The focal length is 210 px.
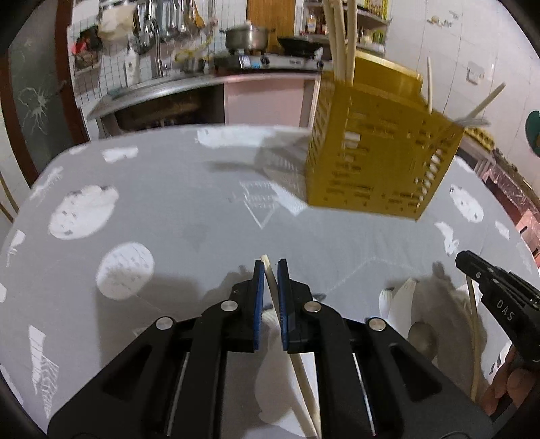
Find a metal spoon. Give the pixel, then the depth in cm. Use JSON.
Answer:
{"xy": [422, 338], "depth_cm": 11.6}

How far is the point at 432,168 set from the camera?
0.17 meters

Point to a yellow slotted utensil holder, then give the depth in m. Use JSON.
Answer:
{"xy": [378, 149], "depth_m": 0.163}

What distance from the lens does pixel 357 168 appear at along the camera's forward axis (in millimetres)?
181

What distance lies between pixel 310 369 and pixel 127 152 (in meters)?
0.37

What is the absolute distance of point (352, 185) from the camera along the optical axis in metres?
0.20

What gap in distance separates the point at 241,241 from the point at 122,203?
15.0 cm

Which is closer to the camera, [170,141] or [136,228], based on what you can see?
[136,228]

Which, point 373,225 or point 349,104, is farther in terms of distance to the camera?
point 373,225

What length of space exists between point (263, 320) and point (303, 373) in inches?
2.09

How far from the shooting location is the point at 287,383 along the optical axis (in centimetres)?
10.2

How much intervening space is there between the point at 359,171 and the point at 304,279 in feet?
0.37

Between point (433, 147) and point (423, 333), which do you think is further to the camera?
point (433, 147)

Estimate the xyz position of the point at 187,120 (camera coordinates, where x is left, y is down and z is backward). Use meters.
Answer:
(0.458, -0.525, -1.013)

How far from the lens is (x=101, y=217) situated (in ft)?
0.59

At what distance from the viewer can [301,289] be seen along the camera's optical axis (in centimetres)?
9.2

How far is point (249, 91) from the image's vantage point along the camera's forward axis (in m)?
0.91

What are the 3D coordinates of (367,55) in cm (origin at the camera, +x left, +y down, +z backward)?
(-10.6, -17.5, -15.9)

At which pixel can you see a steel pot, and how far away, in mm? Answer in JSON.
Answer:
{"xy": [248, 35], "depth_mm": 810}

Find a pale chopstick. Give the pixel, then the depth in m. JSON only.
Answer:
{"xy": [304, 378], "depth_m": 0.085}

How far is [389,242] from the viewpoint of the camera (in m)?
0.19
